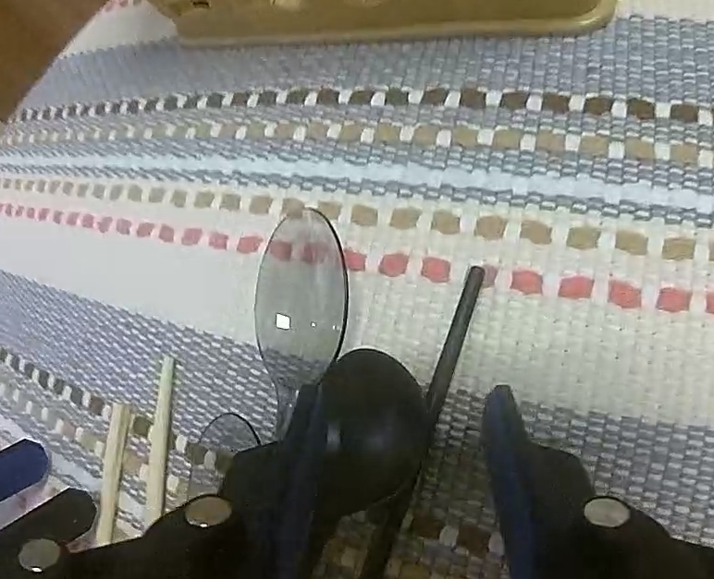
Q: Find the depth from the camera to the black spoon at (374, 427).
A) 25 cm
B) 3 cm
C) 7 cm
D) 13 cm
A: D
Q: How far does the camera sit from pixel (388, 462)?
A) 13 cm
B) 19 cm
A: A
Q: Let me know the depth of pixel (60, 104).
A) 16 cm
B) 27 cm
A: B
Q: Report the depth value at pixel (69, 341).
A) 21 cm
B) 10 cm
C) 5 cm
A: A
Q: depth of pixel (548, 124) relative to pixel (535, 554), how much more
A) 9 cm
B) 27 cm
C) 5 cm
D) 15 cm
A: A
